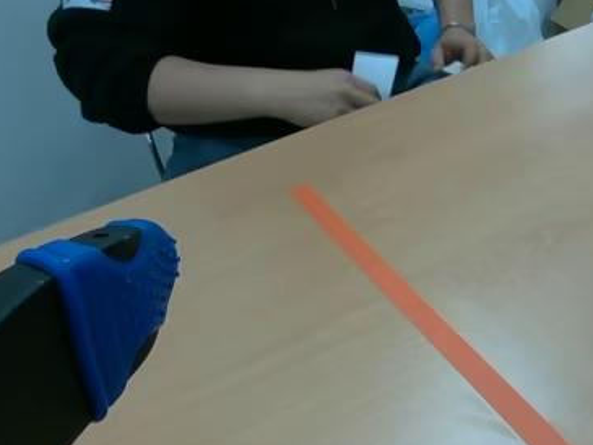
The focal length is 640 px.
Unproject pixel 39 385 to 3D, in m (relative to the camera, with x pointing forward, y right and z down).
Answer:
(0.089, -0.034, 0.022)

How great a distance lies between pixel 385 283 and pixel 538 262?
0.12 meters

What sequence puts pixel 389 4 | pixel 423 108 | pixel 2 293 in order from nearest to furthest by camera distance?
pixel 2 293, pixel 423 108, pixel 389 4

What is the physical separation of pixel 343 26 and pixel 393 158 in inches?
14.27

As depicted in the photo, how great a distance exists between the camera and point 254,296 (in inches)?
19.77

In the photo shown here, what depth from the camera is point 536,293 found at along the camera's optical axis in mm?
452

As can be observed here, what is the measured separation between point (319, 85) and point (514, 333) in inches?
17.42

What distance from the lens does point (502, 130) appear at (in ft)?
2.09

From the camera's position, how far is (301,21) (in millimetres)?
885

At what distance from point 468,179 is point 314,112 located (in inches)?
10.28

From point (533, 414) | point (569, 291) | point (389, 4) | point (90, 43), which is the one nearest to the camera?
point (533, 414)

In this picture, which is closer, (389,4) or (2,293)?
(2,293)

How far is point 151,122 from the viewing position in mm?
828

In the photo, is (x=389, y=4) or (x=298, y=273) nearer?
(x=298, y=273)

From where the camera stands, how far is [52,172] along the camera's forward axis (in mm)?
1069

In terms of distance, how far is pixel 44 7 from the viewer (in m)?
0.97

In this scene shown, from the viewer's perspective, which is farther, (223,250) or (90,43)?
(90,43)

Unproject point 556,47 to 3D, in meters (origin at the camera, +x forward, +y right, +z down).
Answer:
(0.772, 0.327, -0.220)

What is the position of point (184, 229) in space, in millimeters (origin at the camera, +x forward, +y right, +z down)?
(586, -99, 6)

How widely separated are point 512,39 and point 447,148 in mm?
1655

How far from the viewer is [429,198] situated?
22.20 inches

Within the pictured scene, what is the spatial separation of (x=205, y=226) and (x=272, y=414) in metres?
0.22

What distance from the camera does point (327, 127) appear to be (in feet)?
2.28
